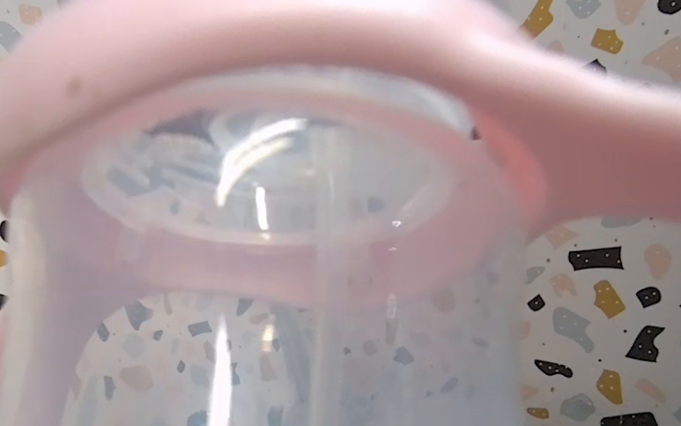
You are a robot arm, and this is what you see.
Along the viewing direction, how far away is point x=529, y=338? Looking through the camera, point x=529, y=338 is about 799 mm away.
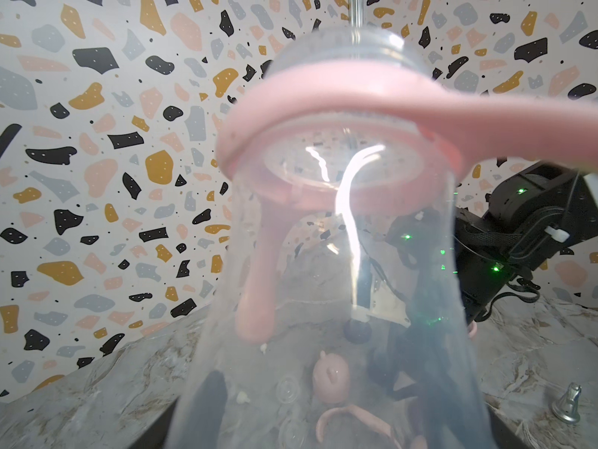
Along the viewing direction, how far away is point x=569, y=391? Looking through the camera, point x=569, y=391 is about 309 mm away.
